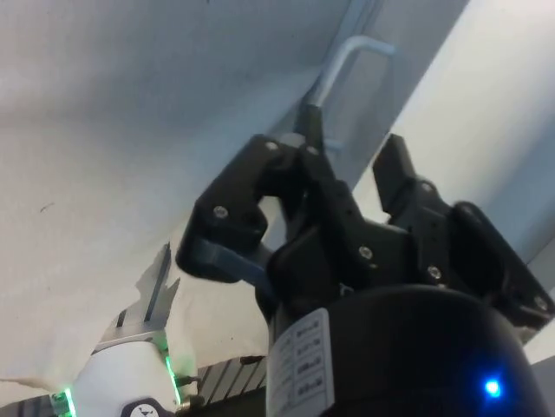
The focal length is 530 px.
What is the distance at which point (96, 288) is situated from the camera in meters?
0.66

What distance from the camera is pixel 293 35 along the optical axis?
0.53 m

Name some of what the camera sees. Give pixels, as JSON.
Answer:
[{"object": "thin bent handle", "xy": [335, 68]}]

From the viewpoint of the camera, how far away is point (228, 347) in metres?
0.95

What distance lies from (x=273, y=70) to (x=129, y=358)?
0.45 metres

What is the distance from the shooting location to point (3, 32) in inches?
15.79

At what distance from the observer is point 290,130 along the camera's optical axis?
61.8 centimetres

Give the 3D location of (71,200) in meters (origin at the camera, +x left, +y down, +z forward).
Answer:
(0.214, -0.018, 0.546)

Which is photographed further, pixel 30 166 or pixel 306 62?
pixel 306 62

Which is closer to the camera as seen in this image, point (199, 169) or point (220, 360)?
point (199, 169)

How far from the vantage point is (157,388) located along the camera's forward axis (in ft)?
2.43

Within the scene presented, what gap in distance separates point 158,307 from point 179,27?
42.4cm

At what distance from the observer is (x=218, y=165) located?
1.951 ft

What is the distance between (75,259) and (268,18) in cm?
34.1

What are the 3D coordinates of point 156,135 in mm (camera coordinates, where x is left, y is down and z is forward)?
(124, -84, 536)

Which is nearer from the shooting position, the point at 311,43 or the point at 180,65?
the point at 180,65

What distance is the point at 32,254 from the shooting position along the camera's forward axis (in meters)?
0.57

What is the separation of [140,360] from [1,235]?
0.29m
